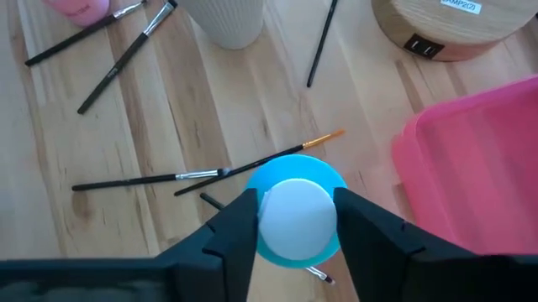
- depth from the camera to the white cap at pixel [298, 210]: 3.6 inches.
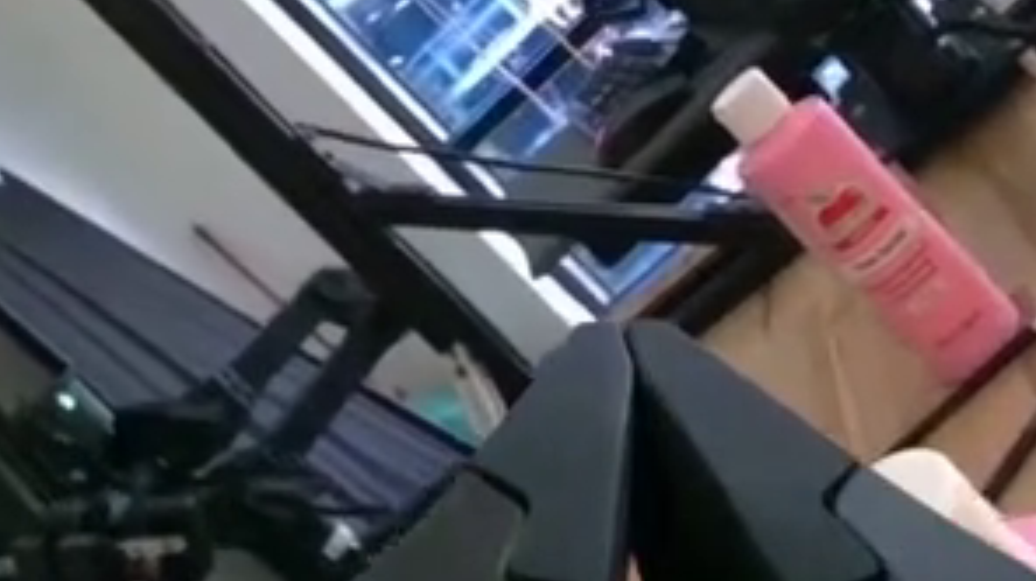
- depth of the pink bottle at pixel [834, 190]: 18.8 inches.
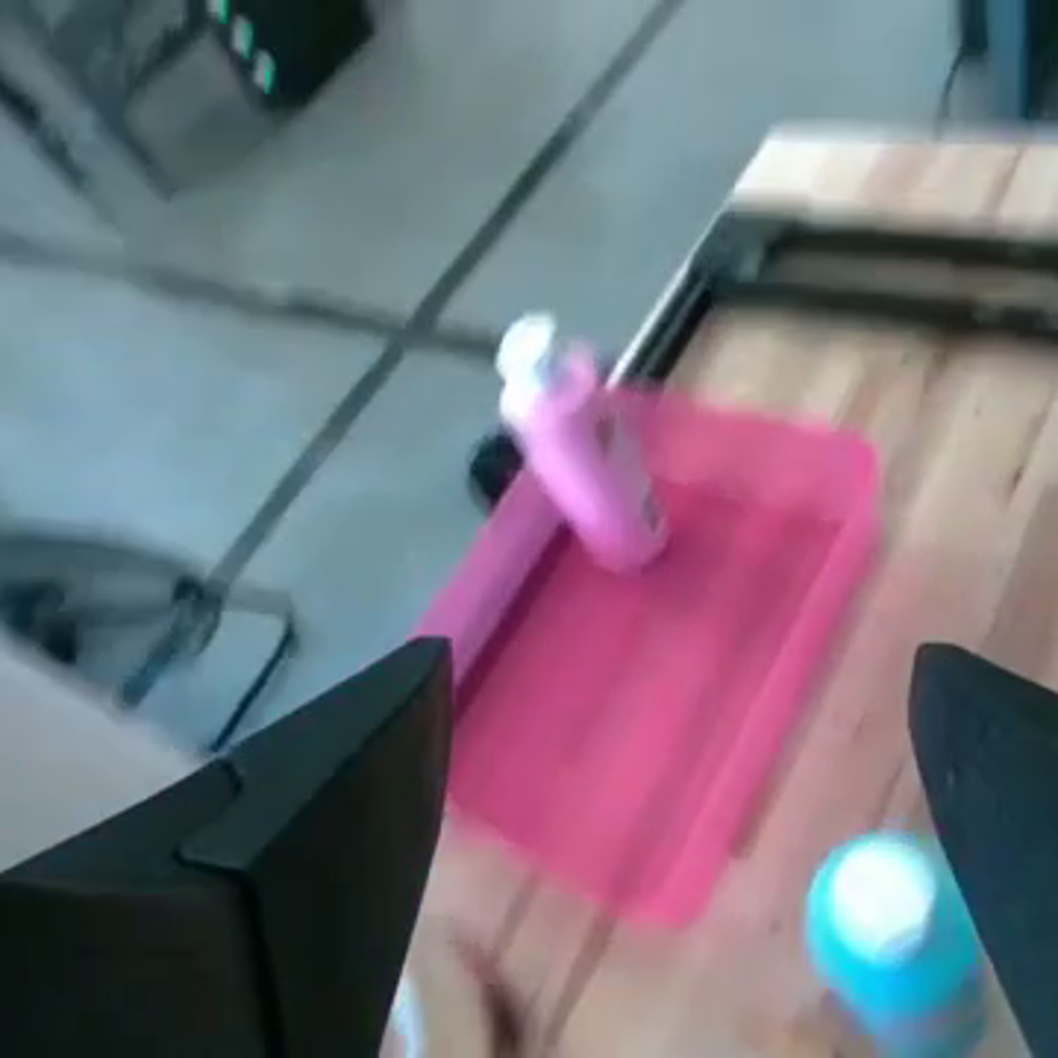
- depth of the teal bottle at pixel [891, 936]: 10.0 inches.
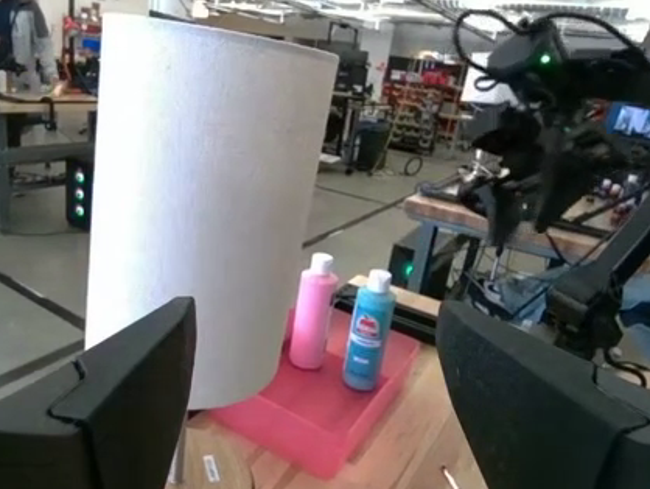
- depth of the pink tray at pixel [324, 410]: 25.1 inches.
